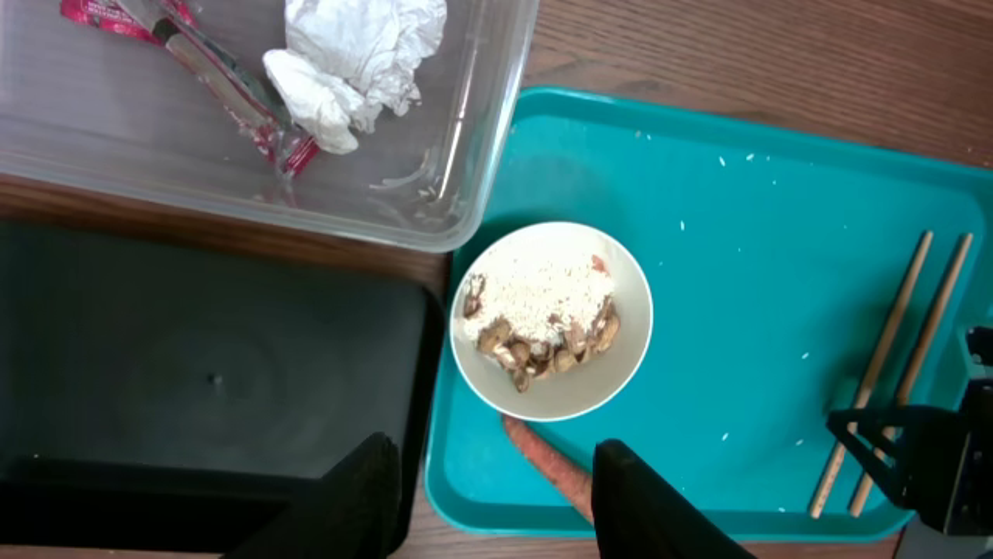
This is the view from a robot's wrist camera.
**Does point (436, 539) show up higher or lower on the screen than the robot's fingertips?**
Lower

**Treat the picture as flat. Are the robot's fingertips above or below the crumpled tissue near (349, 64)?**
Below

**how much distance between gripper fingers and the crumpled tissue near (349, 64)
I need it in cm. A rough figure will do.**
22 centimetres

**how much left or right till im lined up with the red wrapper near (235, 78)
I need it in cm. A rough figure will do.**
Left 12 centimetres

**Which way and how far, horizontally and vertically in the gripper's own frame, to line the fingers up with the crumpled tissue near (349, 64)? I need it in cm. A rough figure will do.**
Left 7 centimetres, then up 6 centimetres

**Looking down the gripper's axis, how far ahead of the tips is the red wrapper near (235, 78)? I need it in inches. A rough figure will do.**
7 inches

